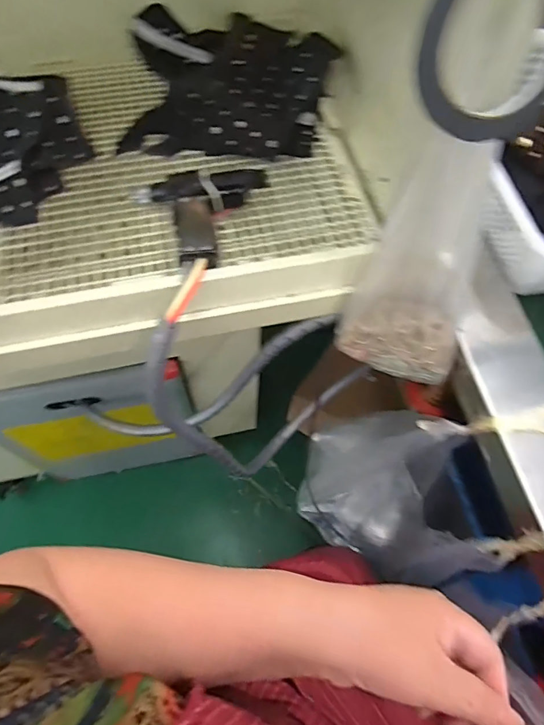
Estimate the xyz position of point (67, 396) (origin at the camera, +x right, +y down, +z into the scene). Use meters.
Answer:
(-0.328, 0.055, 0.726)

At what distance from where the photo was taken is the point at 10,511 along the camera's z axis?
3.414 ft

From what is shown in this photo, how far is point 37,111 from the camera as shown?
0.529 meters

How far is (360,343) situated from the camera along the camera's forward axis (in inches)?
19.93

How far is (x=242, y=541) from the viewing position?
1100 mm

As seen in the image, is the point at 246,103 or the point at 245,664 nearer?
the point at 245,664

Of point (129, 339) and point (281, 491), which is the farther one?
point (281, 491)

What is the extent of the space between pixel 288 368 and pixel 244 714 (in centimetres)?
94.0

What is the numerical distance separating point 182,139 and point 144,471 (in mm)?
819

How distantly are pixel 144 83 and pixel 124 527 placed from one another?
3.139ft

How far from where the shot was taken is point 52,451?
3.104ft

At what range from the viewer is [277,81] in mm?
540

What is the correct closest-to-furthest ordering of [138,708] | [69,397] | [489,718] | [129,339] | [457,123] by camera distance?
1. [138,708]
2. [489,718]
3. [457,123]
4. [129,339]
5. [69,397]

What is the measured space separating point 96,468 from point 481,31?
109.6 cm

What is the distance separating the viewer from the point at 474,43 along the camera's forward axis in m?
0.297

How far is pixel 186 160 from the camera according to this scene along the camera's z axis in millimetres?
560

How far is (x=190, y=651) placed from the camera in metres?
0.266

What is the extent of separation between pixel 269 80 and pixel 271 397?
2.497 ft

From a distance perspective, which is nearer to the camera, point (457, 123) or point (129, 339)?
point (457, 123)

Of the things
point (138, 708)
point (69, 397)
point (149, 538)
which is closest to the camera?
point (138, 708)

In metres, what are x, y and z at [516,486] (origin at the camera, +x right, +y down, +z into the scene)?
(0.232, 0.117, 0.440)

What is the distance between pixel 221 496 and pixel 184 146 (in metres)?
0.820

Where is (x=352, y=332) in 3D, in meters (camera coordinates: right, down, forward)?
(0.087, -0.033, 0.498)
